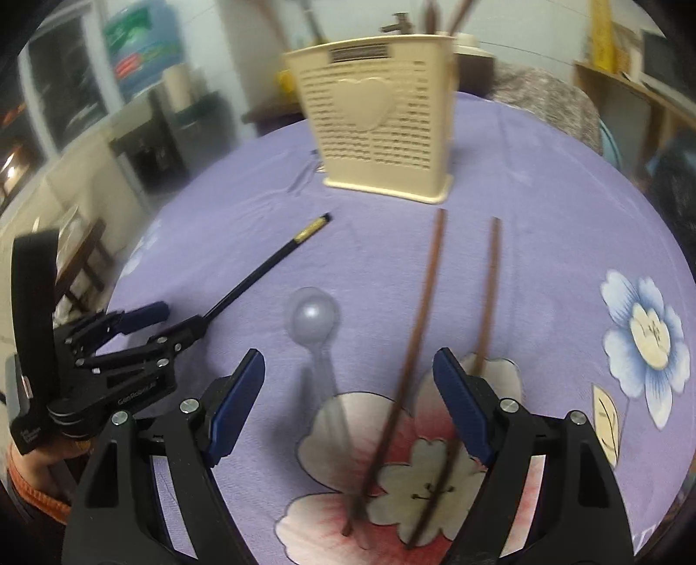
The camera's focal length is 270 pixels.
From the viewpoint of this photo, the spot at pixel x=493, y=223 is 20 cm away.
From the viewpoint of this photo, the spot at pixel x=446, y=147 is 20 cm away.
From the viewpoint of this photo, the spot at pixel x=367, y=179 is 25 cm away.
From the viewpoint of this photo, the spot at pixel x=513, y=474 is 4 cm away.
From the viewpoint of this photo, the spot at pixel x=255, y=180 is 32 cm away.
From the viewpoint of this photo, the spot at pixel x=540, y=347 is 13 cm away.
